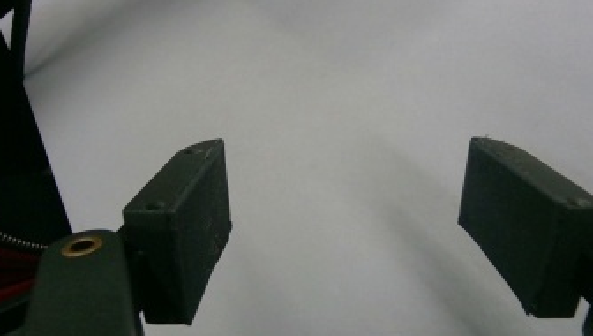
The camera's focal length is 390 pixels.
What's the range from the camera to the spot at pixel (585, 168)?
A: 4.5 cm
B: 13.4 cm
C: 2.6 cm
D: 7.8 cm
B
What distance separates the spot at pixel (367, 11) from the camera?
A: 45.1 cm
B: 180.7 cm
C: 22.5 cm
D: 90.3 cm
C
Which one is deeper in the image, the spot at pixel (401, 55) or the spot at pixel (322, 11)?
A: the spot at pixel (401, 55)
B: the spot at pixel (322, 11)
B
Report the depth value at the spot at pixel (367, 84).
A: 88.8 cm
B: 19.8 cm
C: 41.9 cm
B
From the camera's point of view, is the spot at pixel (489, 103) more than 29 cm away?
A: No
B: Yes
A
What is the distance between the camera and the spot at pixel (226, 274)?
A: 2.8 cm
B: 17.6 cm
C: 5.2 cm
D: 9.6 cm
B
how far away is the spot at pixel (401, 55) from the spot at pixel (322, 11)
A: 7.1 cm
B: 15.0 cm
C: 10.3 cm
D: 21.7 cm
A
